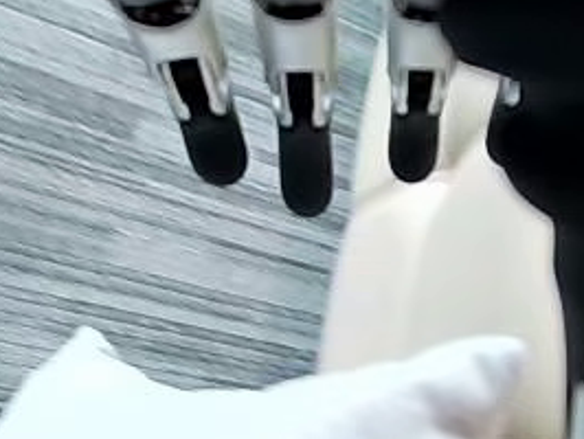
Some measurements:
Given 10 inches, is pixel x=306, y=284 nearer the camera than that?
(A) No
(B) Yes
A
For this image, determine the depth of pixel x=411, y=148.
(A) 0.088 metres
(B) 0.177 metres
B
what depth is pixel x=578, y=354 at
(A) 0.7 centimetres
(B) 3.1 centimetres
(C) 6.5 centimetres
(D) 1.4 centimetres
C
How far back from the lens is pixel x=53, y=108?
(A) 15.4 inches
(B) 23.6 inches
B
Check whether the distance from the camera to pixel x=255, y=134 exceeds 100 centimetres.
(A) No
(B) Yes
A
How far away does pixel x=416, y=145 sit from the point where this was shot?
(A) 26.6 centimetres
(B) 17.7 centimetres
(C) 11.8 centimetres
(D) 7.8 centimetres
B
